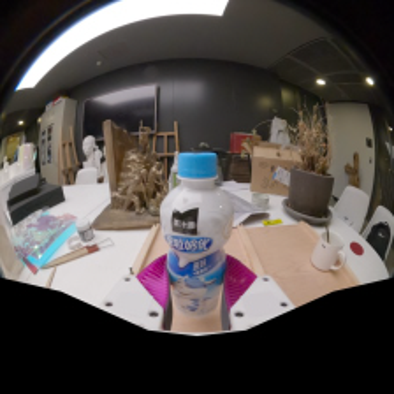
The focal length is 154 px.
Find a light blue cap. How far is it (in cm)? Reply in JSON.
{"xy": [197, 166], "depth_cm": 9.2}
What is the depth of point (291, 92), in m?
2.327
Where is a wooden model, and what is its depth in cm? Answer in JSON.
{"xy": [127, 185], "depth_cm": 54.4}
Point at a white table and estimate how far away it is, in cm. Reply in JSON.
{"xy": [106, 282], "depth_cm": 25.6}
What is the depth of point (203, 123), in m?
2.335
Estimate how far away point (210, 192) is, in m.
0.098
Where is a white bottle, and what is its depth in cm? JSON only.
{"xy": [196, 238], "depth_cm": 9.3}
